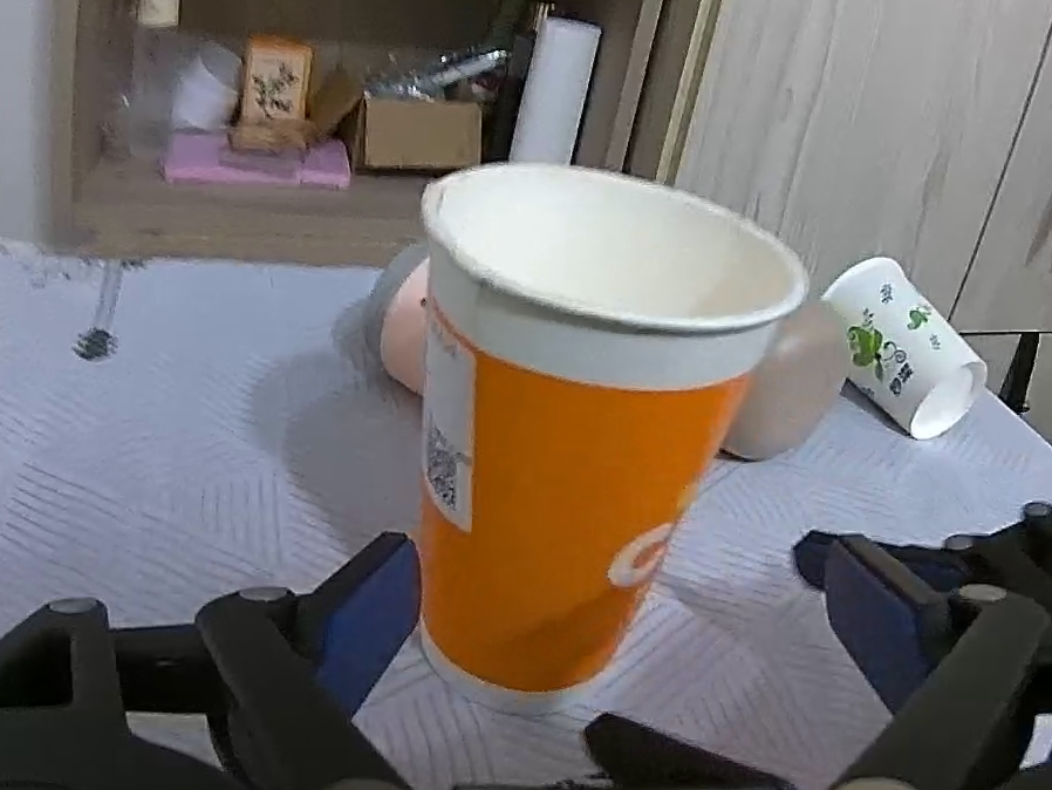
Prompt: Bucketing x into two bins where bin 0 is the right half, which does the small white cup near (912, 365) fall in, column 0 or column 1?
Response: column 0

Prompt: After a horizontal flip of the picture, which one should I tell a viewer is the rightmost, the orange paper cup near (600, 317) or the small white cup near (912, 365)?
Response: the orange paper cup

